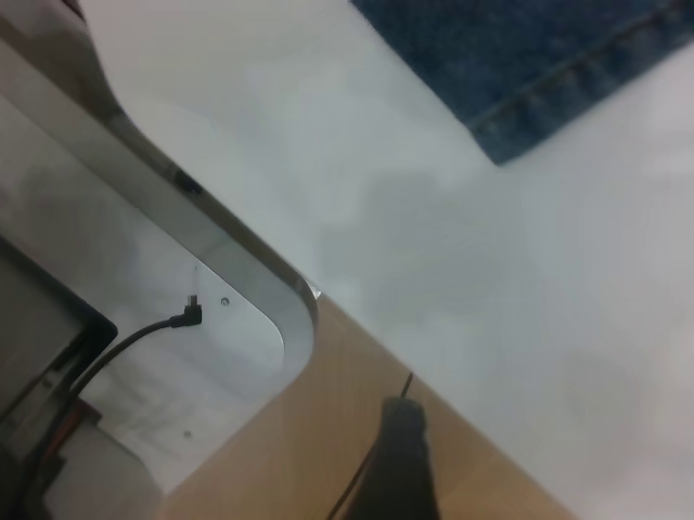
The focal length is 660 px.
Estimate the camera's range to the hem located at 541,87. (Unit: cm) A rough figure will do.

22

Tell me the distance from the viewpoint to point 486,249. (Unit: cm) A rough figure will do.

24

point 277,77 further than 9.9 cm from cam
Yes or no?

Yes

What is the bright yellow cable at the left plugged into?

The cable at the left is black, not yellow, and its visible plug isn't inserted into anything.

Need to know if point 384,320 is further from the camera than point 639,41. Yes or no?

Yes

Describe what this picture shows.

A corner of stitched blue denim lies on a white surface, with a grey-rimmed tray-like area holding a loose cable at the left and a brown surface below.

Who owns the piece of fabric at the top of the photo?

Can't tell from the photo.

